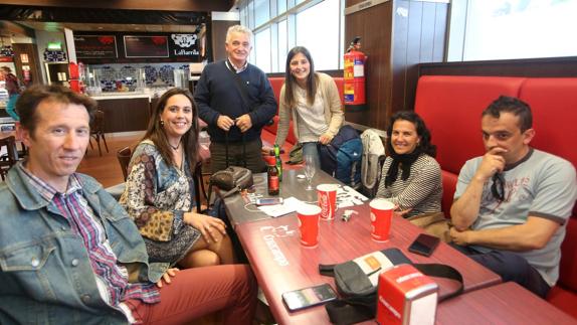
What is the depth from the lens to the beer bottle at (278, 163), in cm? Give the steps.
Opposite edges: (275, 145), (281, 181)
Real size parallel to the image plane ~ 22.7 cm
Size in pixels = sqrt((281 - 275)**2 + (181 - 145)**2) = 36 px
Focal length ~ 350 px
Depth = focal length * real size / size in pixels = 350 * 22.7 / 36 = 220.7 cm
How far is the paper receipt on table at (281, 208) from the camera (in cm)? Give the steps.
Opposite edges: (263, 213), (303, 201)
Real size parallel to the image plane ~ 20.2 cm
Size in pixels = sqrt((303 - 263)**2 + (213 - 201)**2) = 42 px
Depth = focal length * real size / size in pixels = 350 * 20.2 / 42 = 168.3 cm
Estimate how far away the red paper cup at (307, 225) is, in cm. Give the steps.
Opposite edges: (309, 204), (306, 246)
Real size parallel to the image plane ~ 16.0 cm
Size in pixels = sqrt((309 - 306)**2 + (246 - 204)**2) = 42 px
Depth = focal length * real size / size in pixels = 350 * 16.0 / 42 = 133.3 cm
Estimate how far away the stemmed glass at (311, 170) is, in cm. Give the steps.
Opposite edges: (311, 155), (308, 190)
Real size parallel to the image plane ~ 20.5 cm
Size in pixels = sqrt((311 - 308)**2 + (190 - 155)**2) = 35 px
Depth = focal length * real size / size in pixels = 350 * 20.5 / 35 = 205.0 cm
